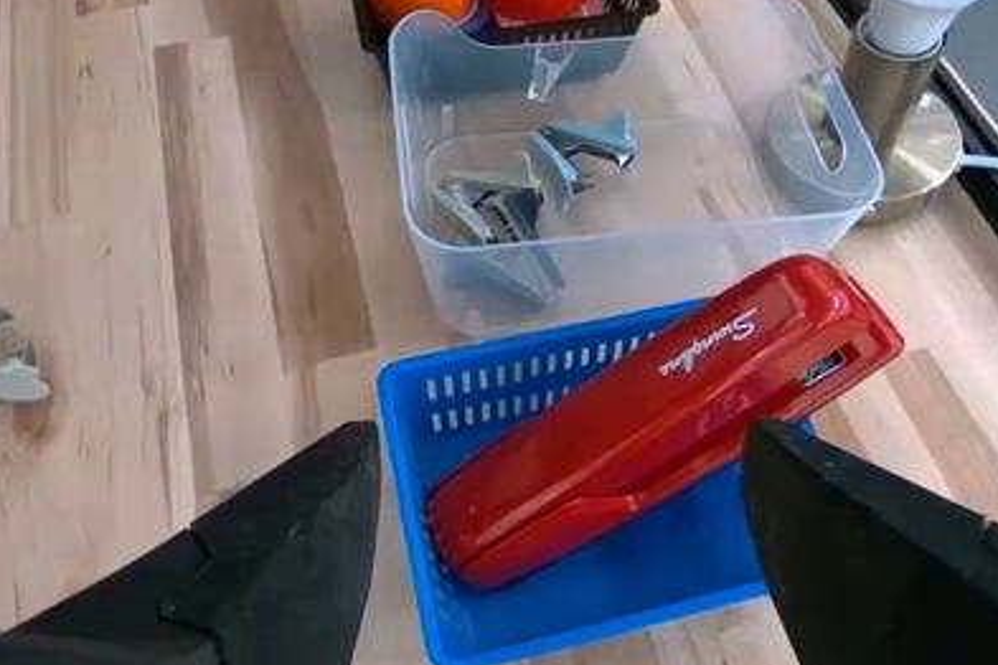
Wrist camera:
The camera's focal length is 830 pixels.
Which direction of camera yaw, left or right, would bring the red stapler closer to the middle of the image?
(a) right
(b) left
a
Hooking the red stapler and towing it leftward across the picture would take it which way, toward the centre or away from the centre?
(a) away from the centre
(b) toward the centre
b
